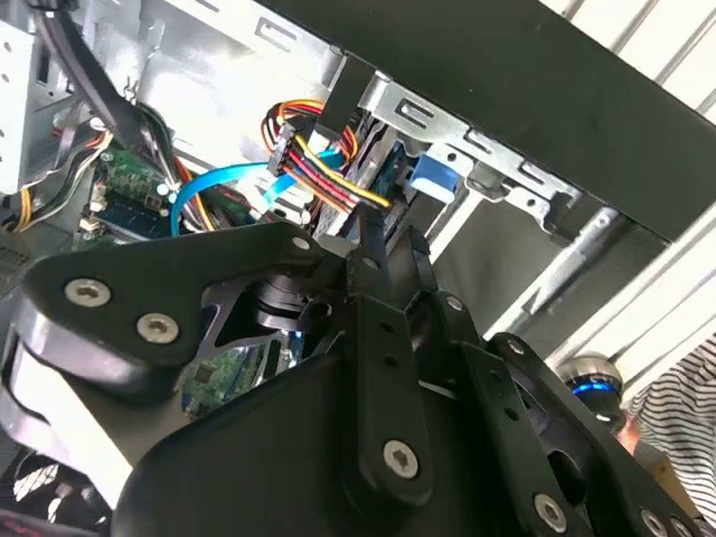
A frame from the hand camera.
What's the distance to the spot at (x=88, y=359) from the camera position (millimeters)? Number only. 63
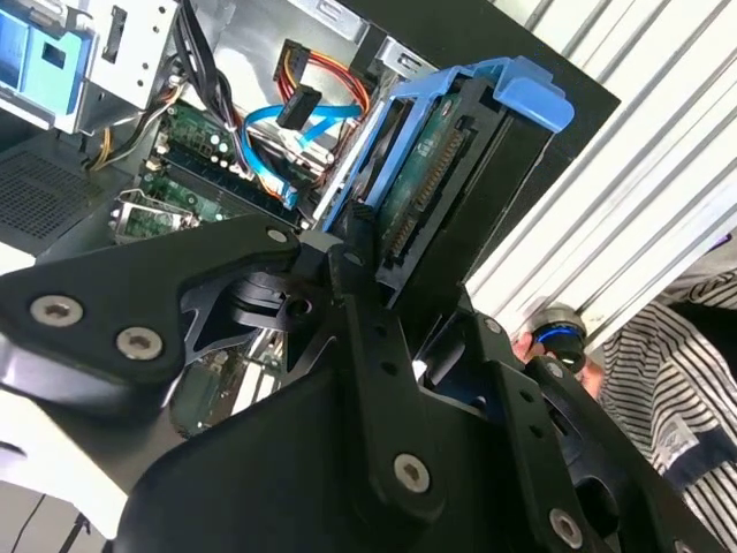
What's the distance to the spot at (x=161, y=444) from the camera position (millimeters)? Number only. 66
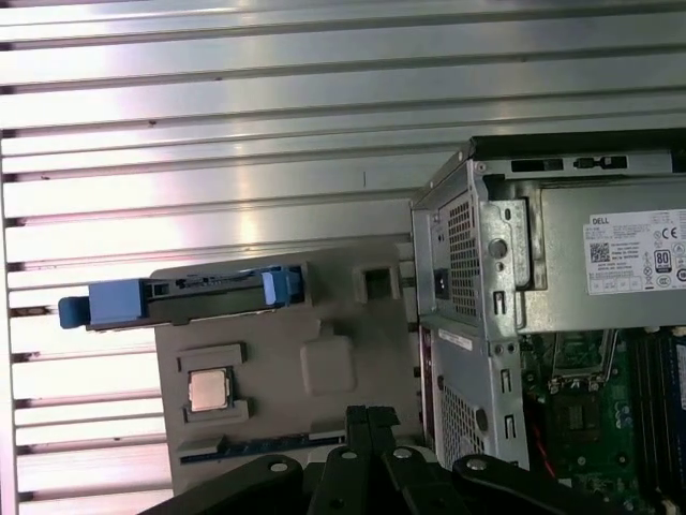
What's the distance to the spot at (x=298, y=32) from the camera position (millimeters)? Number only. 389
